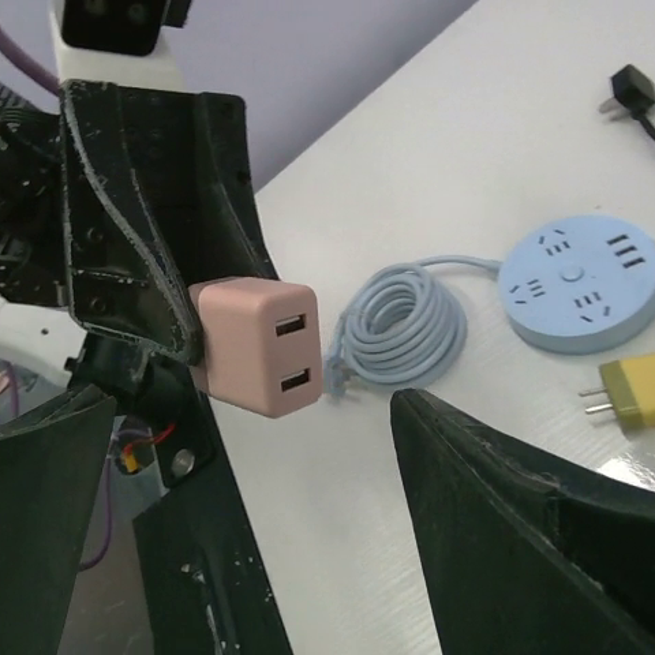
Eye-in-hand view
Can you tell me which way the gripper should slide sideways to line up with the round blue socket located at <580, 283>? right
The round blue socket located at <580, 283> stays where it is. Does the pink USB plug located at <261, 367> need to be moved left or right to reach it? right
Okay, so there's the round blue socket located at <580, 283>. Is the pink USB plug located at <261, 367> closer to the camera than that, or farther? closer
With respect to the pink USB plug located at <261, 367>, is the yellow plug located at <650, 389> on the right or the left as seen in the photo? right
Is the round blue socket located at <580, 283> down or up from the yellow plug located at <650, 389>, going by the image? up
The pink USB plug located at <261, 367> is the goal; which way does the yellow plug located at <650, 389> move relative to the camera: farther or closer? closer
